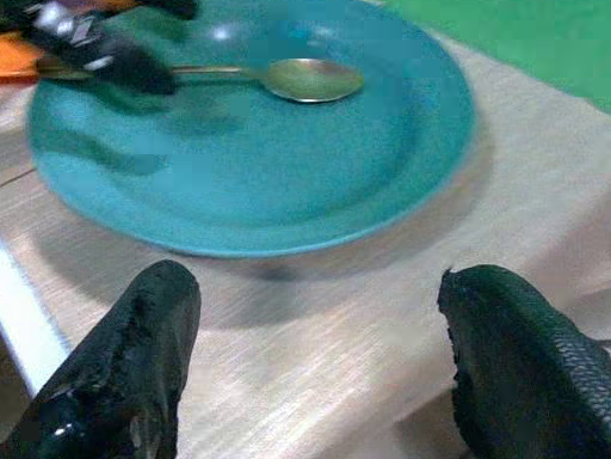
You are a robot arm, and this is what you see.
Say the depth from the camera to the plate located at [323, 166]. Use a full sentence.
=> The plate located at [323, 166] has a depth from the camera of 0.254 m.
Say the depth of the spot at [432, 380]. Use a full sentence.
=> The spot at [432, 380] has a depth from the camera of 0.209 m.
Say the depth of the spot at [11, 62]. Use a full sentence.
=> The spot at [11, 62] has a depth from the camera of 0.316 m.
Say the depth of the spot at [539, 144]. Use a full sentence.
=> The spot at [539, 144] has a depth from the camera of 0.281 m.
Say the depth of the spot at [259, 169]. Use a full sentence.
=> The spot at [259, 169] has a depth from the camera of 0.254 m.
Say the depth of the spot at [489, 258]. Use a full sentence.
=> The spot at [489, 258] has a depth from the camera of 0.229 m.
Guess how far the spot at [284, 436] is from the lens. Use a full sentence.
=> Seen from the camera, the spot at [284, 436] lies at a depth of 0.176 m.
